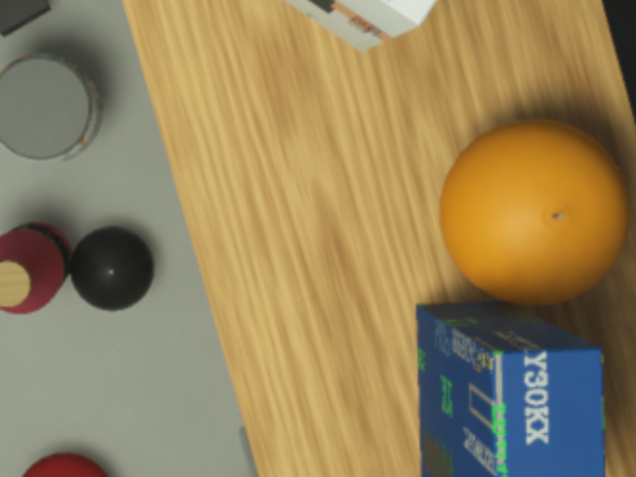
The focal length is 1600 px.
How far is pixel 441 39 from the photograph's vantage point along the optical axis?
0.736 metres

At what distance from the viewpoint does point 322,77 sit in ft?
2.401

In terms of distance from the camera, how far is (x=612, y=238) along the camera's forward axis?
0.682m

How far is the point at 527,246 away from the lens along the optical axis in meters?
0.671

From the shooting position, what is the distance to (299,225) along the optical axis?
735 mm

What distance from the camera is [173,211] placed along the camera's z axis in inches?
50.61

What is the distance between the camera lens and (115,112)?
1276 millimetres

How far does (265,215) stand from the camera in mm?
733

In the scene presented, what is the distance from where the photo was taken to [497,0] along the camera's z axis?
737mm
